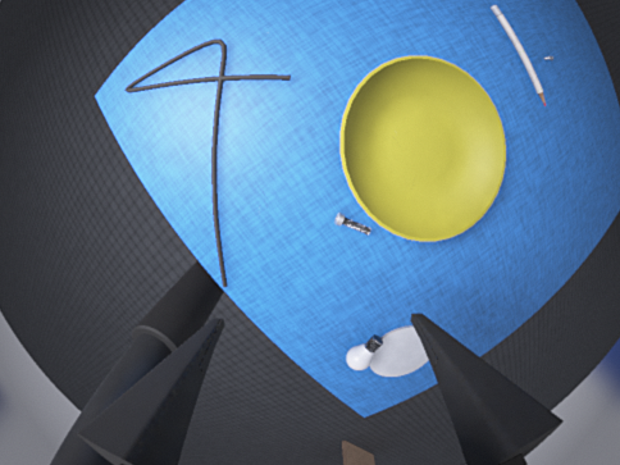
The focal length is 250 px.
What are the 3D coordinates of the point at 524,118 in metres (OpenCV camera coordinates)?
(0.261, -0.139, 0.199)

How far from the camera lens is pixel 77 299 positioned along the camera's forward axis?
3.497 feet

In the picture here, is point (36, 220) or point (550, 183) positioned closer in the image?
point (550, 183)

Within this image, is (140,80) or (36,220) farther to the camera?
(36,220)

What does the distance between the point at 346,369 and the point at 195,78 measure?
39.7 cm

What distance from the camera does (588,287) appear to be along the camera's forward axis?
3.299ft

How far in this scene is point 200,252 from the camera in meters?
0.26

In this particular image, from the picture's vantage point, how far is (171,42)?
185 millimetres

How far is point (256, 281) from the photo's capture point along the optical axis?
0.27 meters

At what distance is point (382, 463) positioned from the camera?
1.62 metres

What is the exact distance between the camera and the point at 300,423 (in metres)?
1.31

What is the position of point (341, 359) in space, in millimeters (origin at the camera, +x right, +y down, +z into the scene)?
(41, 170, 301)

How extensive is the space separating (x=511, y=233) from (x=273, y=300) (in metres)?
0.31

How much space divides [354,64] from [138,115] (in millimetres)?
235

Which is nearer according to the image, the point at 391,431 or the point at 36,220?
the point at 36,220

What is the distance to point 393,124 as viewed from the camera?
210 millimetres

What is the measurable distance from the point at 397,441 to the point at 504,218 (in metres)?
2.16
